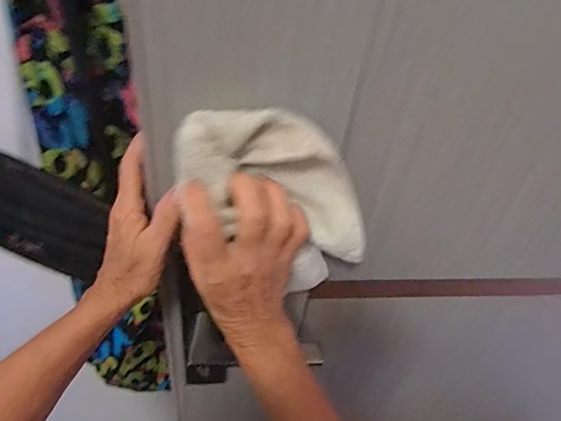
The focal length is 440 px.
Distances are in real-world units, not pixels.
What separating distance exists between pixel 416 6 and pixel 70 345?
13.35 inches

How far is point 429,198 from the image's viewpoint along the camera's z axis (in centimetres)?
39.8

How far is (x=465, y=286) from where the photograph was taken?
19.34 inches

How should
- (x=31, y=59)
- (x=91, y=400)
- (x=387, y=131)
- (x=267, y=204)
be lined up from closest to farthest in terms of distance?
(x=267, y=204), (x=387, y=131), (x=31, y=59), (x=91, y=400)

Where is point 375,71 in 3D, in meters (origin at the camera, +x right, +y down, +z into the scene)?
(0.066, -0.097, 0.310)

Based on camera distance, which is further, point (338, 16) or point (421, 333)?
point (421, 333)

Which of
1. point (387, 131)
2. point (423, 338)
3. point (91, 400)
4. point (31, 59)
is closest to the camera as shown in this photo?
point (387, 131)

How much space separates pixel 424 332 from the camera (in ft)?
3.279

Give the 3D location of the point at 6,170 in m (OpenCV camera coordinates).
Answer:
(-0.283, -0.041, 0.439)

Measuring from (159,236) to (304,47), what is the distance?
0.172m

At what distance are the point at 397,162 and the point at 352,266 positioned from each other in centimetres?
12.5

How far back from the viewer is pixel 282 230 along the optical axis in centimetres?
31.5

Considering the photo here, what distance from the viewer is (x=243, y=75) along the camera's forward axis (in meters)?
0.301

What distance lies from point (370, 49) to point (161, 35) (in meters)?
0.138

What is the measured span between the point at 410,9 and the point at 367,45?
0.033 metres

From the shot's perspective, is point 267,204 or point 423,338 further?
point 423,338

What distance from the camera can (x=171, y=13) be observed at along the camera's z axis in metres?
0.267

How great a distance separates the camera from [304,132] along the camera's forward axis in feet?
1.007

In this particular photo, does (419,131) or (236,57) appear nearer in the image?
(236,57)

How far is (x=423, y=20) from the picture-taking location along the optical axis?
0.956ft

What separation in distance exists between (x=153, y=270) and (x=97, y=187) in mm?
168

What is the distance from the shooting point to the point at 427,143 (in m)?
0.354

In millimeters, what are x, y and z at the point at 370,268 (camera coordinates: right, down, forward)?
(91, 58, 445)
